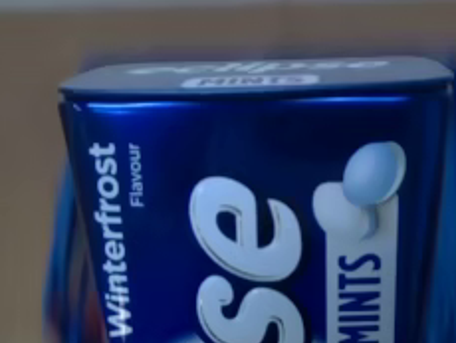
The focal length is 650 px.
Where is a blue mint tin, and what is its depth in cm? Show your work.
Position in the image: (266, 322)
Edge pixels: (102, 311), (423, 307)
Apparent size = √((423 − 102)² + (311 − 307)²) = 321 px
Physical size ≈ 3.3 cm
Depth = focal length × physical size / apparent size = 650 × 3.3 / 321 = 6.7 cm
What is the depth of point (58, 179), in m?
0.430
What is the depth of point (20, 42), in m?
0.475
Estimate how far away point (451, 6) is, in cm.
45.6
